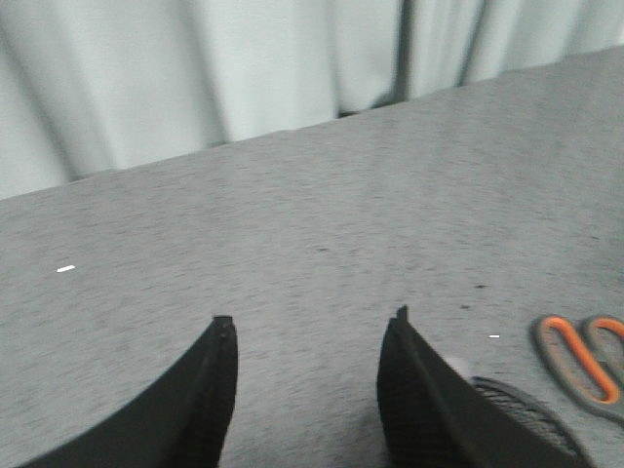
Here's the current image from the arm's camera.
fingertip approach offset of the scissors at (580, 356): 18.2 cm
sideways and up-down end effector shift to the scissors at (580, 356): 18.9 cm to the right / 13.9 cm down
